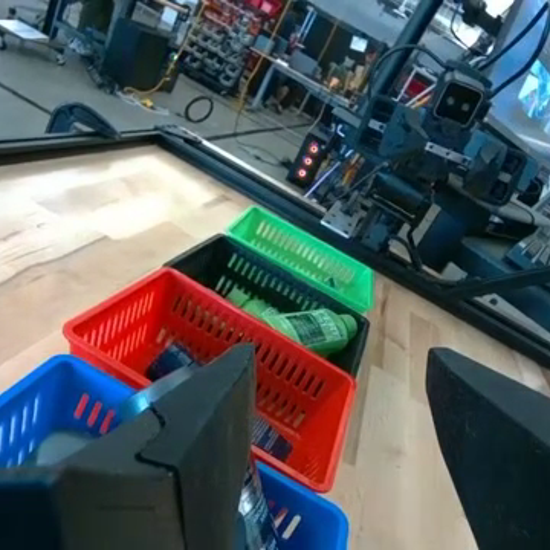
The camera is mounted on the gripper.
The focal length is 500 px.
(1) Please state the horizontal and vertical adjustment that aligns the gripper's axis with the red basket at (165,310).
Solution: left: 102 mm and down: 81 mm
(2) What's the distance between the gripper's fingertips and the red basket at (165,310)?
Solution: around 252 mm
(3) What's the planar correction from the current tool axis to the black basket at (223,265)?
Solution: left: 76 mm and down: 81 mm
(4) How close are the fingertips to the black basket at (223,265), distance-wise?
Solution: around 335 mm
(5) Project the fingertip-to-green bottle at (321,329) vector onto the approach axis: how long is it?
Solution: around 235 mm
